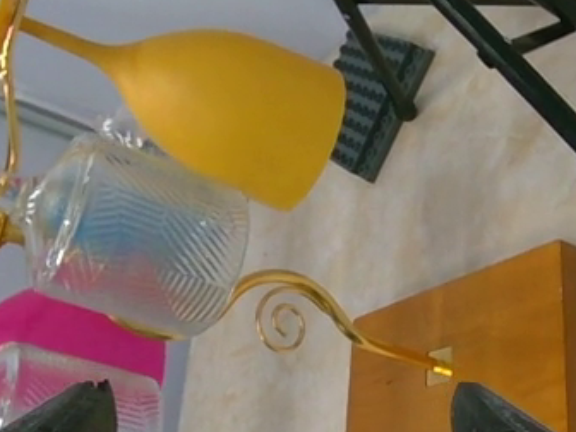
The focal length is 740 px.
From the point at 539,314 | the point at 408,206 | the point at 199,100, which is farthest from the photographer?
the point at 408,206

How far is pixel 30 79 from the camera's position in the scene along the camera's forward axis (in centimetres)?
97.0

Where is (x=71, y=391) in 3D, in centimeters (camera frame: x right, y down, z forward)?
(-3.8, 3.1, 12.8)

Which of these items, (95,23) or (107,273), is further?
(95,23)

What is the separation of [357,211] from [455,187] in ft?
0.453

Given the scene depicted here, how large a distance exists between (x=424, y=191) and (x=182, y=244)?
361mm

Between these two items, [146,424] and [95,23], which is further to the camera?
[95,23]

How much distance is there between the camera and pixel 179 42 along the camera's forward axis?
37.7 cm

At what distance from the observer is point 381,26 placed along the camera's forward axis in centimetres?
77.6

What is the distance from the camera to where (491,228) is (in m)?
0.532

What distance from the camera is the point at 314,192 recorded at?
31.15 inches

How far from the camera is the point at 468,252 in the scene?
54.3 cm

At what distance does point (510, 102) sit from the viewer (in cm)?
55.9

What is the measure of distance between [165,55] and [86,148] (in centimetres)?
9.5

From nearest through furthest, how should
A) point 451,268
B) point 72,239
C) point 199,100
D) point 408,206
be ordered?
point 72,239 → point 199,100 → point 451,268 → point 408,206

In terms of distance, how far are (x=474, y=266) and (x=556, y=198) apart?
0.079 m

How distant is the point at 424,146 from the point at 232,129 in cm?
30.7

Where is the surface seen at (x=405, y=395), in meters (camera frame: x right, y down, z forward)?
(0.084, 0.128, 0.519)

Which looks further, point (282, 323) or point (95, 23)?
point (95, 23)

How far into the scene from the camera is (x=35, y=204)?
288 millimetres

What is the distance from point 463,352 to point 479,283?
0.154ft

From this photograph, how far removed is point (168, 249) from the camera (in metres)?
0.290

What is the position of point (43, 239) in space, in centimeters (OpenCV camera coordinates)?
(-9.3, 0.9, 28.3)
